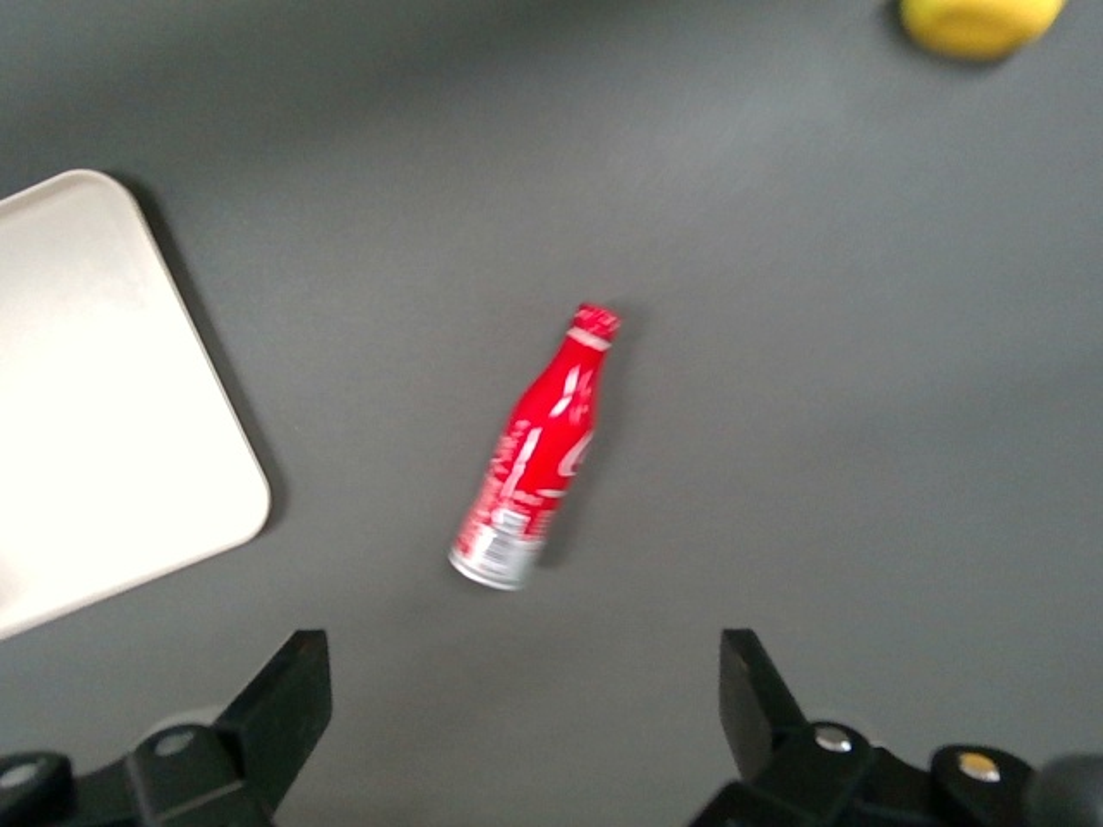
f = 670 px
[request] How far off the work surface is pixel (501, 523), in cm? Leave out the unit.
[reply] 4.7
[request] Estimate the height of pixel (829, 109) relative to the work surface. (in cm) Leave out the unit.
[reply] 0.0
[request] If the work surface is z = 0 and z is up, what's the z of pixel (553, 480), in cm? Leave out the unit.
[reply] 4.7
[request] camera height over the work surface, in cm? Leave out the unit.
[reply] 44.0
